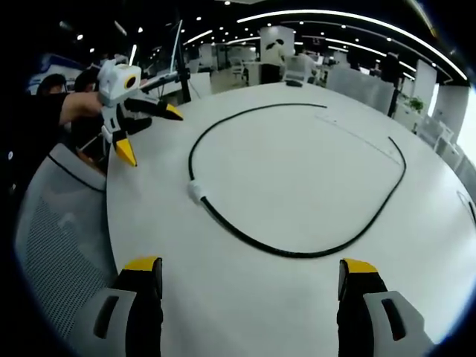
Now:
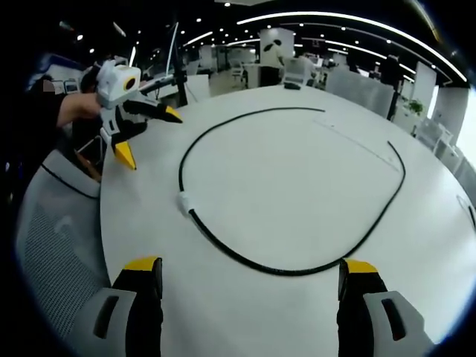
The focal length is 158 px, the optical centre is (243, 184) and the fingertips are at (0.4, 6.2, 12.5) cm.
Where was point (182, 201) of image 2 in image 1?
[193, 189]
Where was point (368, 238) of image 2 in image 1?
[368, 230]
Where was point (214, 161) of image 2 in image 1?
[221, 153]
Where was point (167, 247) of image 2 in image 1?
[173, 241]
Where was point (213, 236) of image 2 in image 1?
[226, 222]
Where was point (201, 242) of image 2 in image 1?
[210, 232]
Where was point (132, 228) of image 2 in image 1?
[136, 224]
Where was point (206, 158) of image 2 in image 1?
[213, 150]
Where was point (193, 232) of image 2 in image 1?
[204, 219]
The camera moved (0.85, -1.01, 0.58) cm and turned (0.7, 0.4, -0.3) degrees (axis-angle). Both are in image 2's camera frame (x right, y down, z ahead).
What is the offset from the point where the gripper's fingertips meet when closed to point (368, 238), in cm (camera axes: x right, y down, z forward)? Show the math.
Same point in image 1: (368, 230)
Lens distortion: too large to triangulate
Estimated depth: about 15.6 cm
Right of the camera: about 17.0 cm
Down from the camera: about 7.3 cm
Offset = (right, down, depth) - fingertips = (17.0, 7.3, 15.6) - (0.4, 6.2, 12.5) = (16.6, 1.1, 3.1) cm
Is that point where the fingertips would close? no
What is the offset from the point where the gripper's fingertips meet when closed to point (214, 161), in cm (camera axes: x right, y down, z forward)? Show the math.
Same point in image 1: (221, 153)
Lens distortion: small
Corrected for the turn = (221, 153) rotated by (-0.7, -0.4, 0.3) degrees = (220, 155)
Parallax in x = 220 - 214 = 6 px, too small to triangulate
Estimated depth: about 28.4 cm
Right of the camera: about -5.3 cm
Down from the camera: about -4.4 cm
Offset = (right, down, depth) - fingertips = (-5.3, -4.4, 28.4) - (0.4, 6.2, 12.5) = (-5.7, -10.6, 15.9) cm
Is that point where the fingertips would close? no
